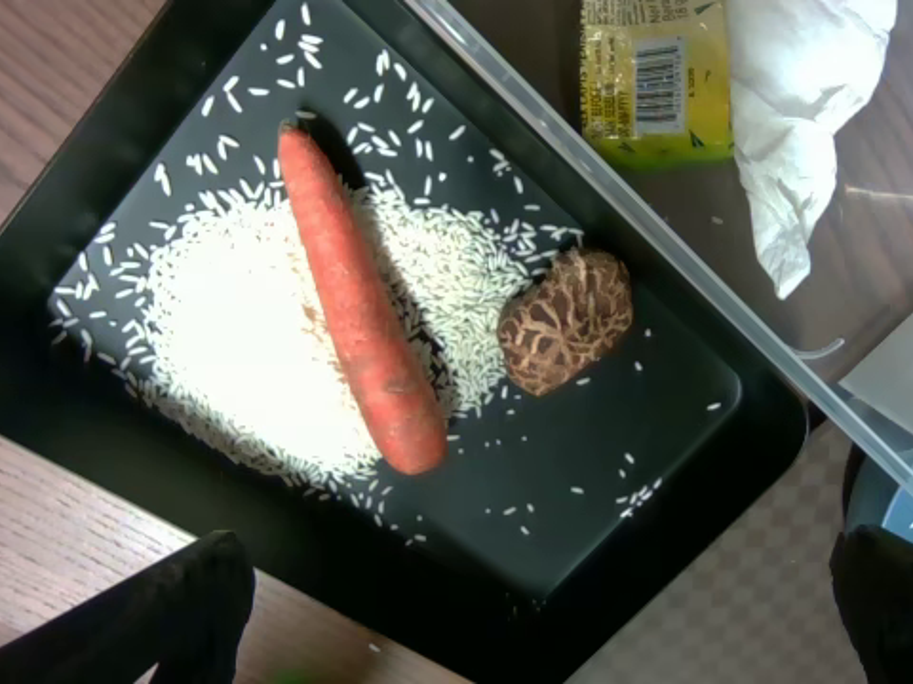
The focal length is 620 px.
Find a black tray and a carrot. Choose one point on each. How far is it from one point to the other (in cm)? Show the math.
Black tray: at (46, 380), depth ≈ 22.7 cm
Carrot: at (360, 303), depth ≈ 22.2 cm
Gap across the image ≈ 12.3 cm
Depth gap = 22.7 - 22.2 = 0.5 cm
Total distance = √(gap across the image² + depth gap²) = √(12.3² + 0.5²) = 12.3 cm
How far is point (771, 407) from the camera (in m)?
0.276
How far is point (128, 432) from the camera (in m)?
0.236
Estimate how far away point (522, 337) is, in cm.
23.9
